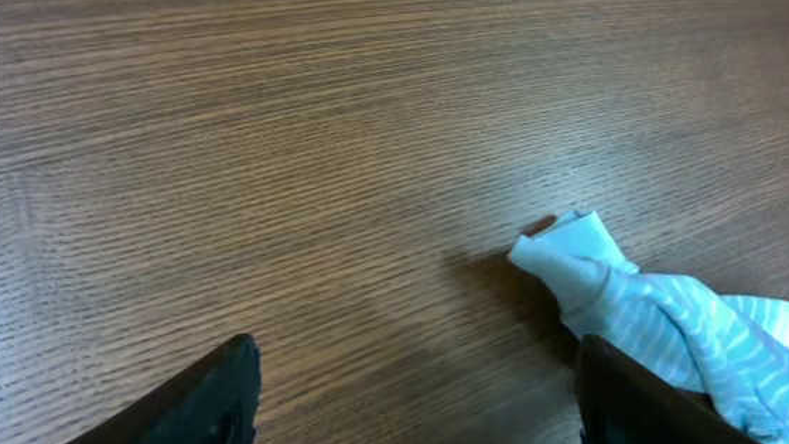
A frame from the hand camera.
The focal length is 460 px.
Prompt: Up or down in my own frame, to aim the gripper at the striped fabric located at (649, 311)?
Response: down

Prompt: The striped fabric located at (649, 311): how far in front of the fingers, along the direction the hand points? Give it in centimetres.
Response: 7.1 cm

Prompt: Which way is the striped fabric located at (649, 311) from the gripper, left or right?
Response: right

